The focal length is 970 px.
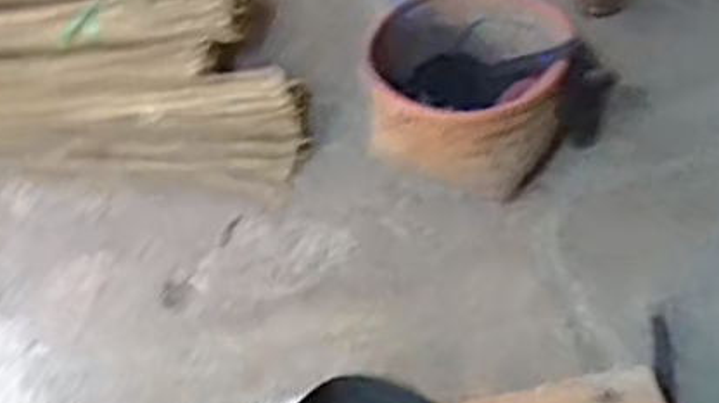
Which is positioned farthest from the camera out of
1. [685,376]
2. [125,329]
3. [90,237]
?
[90,237]

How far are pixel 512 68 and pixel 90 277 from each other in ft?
1.576

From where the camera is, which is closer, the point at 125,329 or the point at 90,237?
the point at 125,329

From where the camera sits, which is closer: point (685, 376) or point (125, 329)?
point (685, 376)

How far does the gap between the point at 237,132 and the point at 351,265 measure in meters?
0.210

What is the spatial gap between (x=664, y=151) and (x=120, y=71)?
61.3cm

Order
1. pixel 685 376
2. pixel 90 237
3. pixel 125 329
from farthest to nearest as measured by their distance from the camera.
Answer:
pixel 90 237, pixel 125 329, pixel 685 376

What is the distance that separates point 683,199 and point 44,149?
0.684m

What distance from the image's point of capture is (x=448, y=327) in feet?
2.921

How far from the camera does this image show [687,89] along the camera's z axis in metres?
1.053

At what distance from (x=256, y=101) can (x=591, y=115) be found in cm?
36.4

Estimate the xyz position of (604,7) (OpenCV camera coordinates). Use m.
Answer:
(0.306, -0.242, 1.187)

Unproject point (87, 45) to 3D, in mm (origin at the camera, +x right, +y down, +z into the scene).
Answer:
(-312, -180, 1149)

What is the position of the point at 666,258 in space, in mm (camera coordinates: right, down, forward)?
(292, 54, 902)

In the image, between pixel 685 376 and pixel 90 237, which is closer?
pixel 685 376

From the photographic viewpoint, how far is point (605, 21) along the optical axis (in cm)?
113.6

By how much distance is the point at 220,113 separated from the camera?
1068mm

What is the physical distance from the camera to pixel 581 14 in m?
1.141

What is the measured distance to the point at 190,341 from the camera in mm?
919

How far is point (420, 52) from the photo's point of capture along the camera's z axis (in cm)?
105.9

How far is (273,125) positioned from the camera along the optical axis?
3.437 feet

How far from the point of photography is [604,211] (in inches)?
37.28

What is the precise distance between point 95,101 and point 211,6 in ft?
0.557
